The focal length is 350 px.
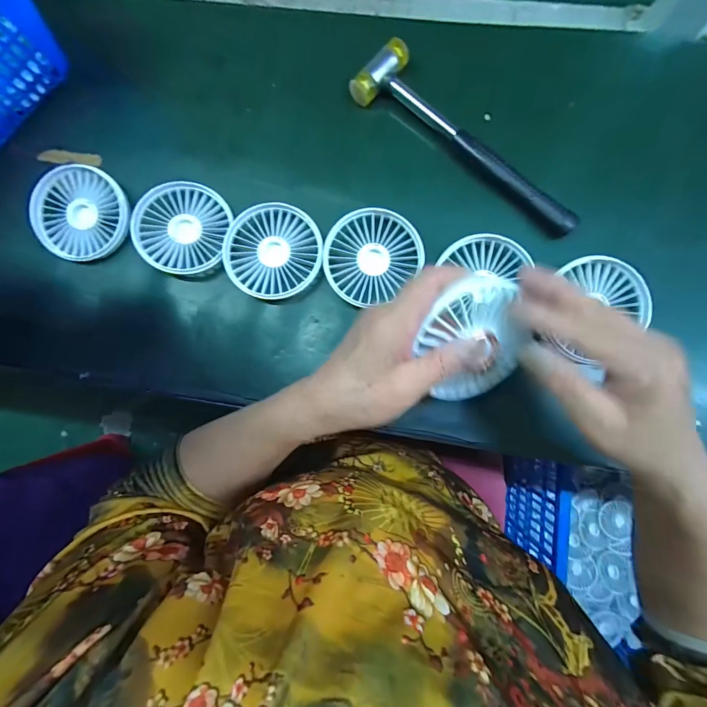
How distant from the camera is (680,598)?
24.4 centimetres

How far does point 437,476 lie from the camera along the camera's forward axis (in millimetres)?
359

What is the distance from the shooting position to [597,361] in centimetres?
19.0

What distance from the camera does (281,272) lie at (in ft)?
1.067

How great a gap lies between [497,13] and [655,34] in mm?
145

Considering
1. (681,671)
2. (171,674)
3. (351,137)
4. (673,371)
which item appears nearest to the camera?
(171,674)

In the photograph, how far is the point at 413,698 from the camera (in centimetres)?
14.6

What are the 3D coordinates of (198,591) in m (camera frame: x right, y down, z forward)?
(-0.075, 0.115, 0.171)

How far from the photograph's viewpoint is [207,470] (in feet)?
0.864

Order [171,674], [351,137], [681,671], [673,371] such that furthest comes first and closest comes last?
[351,137] → [681,671] → [673,371] → [171,674]

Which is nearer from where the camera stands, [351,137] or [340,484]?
[340,484]

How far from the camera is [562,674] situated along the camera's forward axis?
0.188 metres

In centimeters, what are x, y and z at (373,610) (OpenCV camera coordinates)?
(1.0, 12.9, 17.8)

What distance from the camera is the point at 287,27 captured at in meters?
0.363

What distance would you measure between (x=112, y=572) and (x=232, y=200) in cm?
30.6

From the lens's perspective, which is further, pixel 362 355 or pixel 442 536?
pixel 442 536

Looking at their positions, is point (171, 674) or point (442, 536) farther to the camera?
point (442, 536)

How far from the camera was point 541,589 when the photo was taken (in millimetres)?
236

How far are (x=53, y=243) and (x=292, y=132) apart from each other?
0.259 m

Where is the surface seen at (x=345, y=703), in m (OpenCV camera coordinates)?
(-0.003, 0.136, 0.138)

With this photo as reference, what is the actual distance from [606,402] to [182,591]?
9.37 inches

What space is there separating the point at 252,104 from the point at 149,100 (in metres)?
0.114
